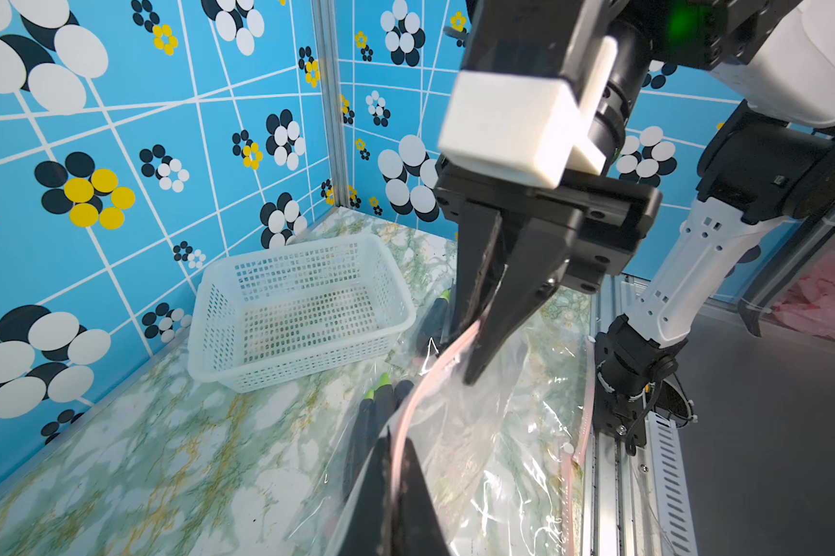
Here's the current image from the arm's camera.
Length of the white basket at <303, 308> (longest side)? 36.2 centimeters
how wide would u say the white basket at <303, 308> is 25.4 centimeters
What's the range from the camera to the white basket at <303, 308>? 69.0 centimeters
